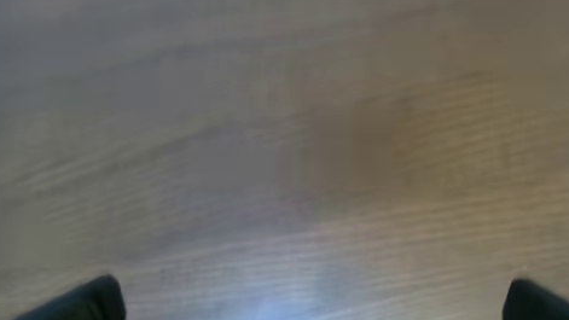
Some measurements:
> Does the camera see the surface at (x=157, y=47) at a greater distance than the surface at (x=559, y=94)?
Yep.
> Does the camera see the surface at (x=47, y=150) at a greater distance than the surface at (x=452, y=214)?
Yep.
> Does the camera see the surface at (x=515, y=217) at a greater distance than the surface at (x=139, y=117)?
Nope.
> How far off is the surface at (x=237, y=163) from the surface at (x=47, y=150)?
20.8 centimeters.
